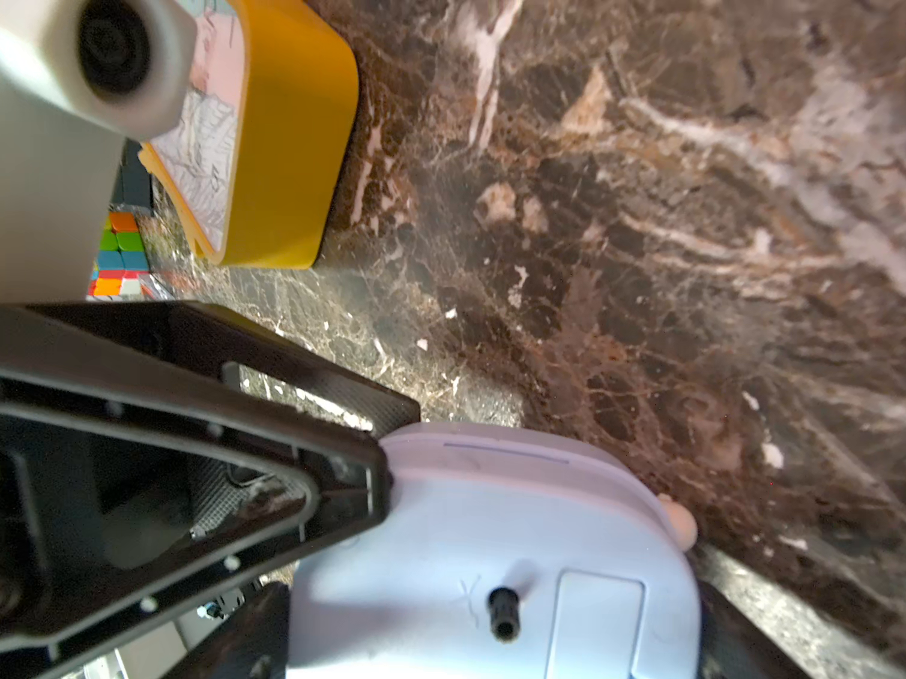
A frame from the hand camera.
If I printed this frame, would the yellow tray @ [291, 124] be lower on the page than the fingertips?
no

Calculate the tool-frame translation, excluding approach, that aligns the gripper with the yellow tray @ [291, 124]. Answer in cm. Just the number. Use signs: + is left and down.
+7.3, -9.7

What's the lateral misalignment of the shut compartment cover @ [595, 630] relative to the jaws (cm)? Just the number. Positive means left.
-2.2

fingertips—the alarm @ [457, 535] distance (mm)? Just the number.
27

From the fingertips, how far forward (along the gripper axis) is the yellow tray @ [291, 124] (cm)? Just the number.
11.1

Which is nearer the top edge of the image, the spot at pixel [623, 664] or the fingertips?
the fingertips

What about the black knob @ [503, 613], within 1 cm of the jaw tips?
no

